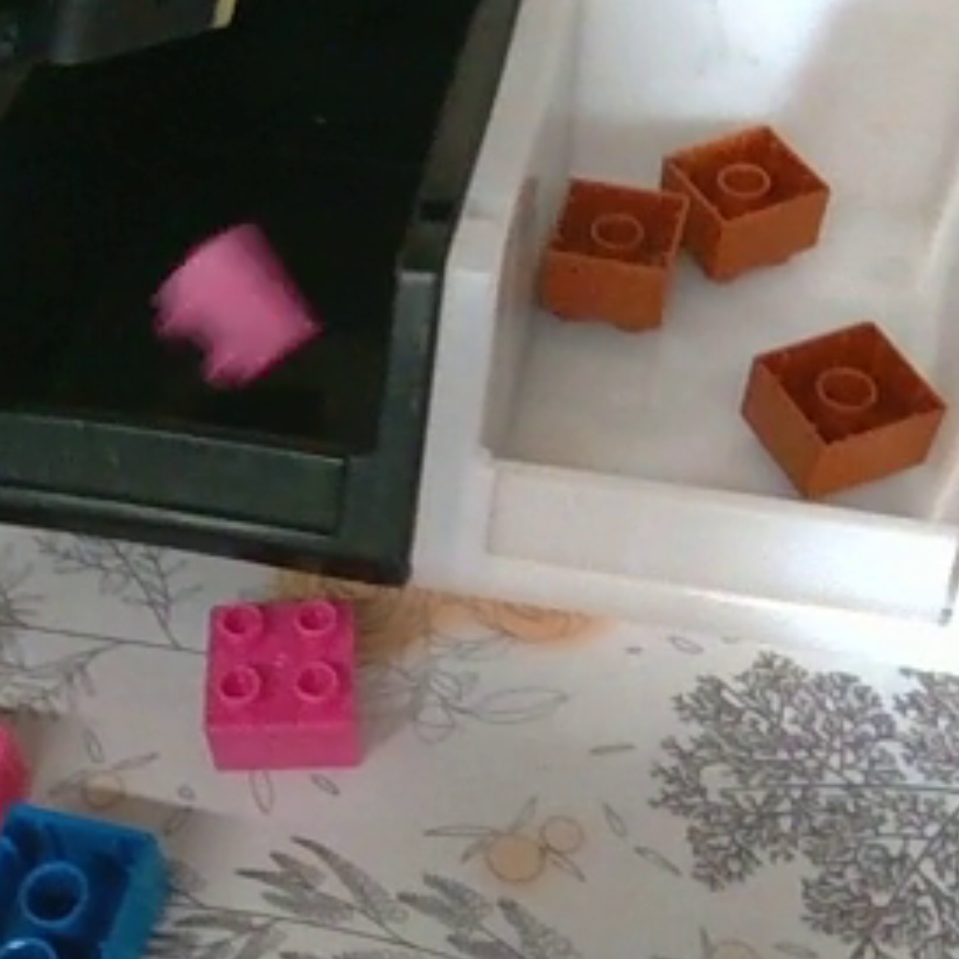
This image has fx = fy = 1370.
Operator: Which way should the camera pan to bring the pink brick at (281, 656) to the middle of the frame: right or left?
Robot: Left.
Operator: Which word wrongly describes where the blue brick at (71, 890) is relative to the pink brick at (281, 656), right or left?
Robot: Right.
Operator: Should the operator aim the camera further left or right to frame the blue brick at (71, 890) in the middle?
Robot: Left.
